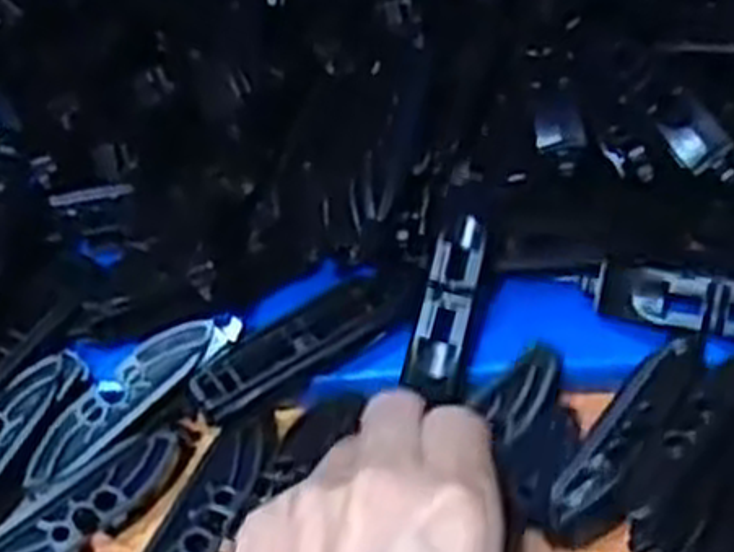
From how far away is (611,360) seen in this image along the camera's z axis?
0.397 metres

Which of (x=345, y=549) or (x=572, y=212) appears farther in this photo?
(x=572, y=212)

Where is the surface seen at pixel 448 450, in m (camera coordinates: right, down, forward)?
(0.021, 0.045, 0.317)

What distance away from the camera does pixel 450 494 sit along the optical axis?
0.963ft

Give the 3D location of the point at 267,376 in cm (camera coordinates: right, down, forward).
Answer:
(-3.1, 3.1, 38.0)

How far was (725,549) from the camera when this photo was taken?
0.352 metres

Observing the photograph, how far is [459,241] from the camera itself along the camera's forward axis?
15.10 inches

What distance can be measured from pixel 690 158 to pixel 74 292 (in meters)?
0.198

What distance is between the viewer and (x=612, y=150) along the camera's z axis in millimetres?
394

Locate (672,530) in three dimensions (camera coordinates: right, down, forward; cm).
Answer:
(8.7, 7.2, 35.0)

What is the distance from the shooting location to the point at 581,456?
1.205 ft

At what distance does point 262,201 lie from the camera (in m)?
0.398

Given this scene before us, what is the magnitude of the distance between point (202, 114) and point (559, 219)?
0.123m

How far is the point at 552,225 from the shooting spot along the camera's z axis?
0.414 metres

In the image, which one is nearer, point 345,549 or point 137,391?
point 345,549

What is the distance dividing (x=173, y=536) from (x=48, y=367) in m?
0.067

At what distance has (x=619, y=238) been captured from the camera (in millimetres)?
410

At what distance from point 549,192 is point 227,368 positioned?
124 mm

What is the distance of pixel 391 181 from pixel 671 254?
0.100 meters

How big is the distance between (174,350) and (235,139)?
7.0 centimetres

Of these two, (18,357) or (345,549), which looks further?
(18,357)
